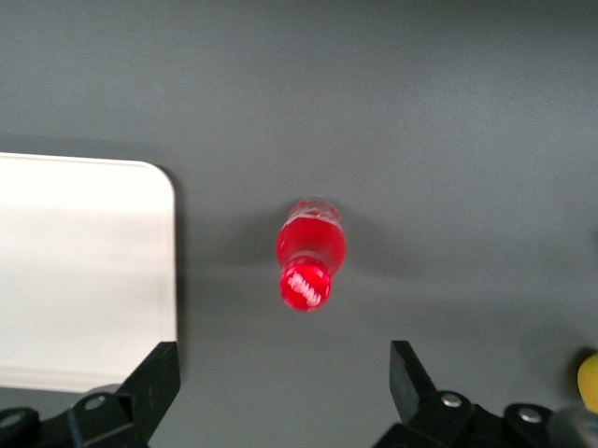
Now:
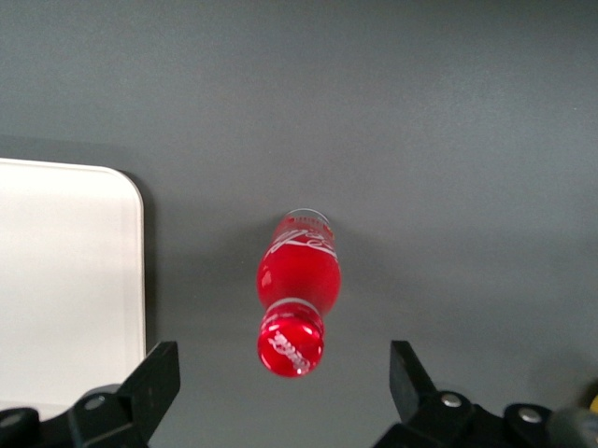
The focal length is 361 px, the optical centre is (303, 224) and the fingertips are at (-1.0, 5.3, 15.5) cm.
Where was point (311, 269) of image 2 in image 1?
[320, 233]
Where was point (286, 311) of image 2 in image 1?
[300, 259]
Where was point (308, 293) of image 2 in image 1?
[318, 249]
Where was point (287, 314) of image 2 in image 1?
[301, 261]
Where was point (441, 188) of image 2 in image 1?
[435, 174]
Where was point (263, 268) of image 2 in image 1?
[280, 237]
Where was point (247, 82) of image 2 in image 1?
[262, 86]
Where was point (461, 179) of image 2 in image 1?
[452, 166]
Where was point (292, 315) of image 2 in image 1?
[306, 262]
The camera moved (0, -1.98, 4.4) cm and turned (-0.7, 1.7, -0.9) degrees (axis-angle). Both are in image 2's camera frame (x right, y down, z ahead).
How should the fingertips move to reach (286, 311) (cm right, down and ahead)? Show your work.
In image 1: (300, 259)
Lens distortion: small
With the camera's turn undone = (300, 259) rotated by (0.7, -1.7, 0.9) degrees = (289, 254)
Parallax in y = 254 - 311 = -57 px
Pixels from centre = 254 - 224 = 30 px
Depth = (focal length * move down - pixels from centre * move ahead) / parallax = (361 * (-1.98) - 30 * 4.4) / (-57) = (-714.78 - 132) / (-57) = -846.78 / (-57) = 14.9 cm
Right of the camera = (x - centre x) * depth / focal length = (286 - 303) * 14.9 / 361 = -0.7 cm
Down from the camera = (y - centre y) * depth / focal length = (311 - 224) * 14.9 / 361 = 3.6 cm
Offset = (right, down, depth) - fingertips = (-0.7, 3.6, 14.9) - (-1.0, 5.3, 15.5) = (0.3, -1.7, -0.6) cm
If I closed now, would that point be between the fingertips? maybe
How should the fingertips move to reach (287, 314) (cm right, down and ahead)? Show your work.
In image 1: (301, 261)
Lens distortion: small
With the camera's turn undone = (301, 261) rotated by (0.7, -1.7, 0.9) degrees = (290, 256)
Parallax in y = 256 - 314 = -58 px
Pixels from centre = 256 - 224 = 32 px
Depth = (focal length * move down - pixels from centre * move ahead) / parallax = (361 * (-1.98) - 32 * 4.4) / (-58) = (-714.78 - 140.8) / (-58) = -855.58 / (-58) = 14.8 cm
Right of the camera = (x - centre x) * depth / focal length = (287 - 303) * 14.8 / 361 = -0.7 cm
Down from the camera = (y - centre y) * depth / focal length = (314 - 224) * 14.8 / 361 = 3.7 cm
Offset = (right, down, depth) - fingertips = (-0.7, 3.7, 14.8) - (-1.0, 5.3, 15.5) = (0.3, -1.6, -0.7) cm
If I closed now, would that point be between the fingertips? maybe
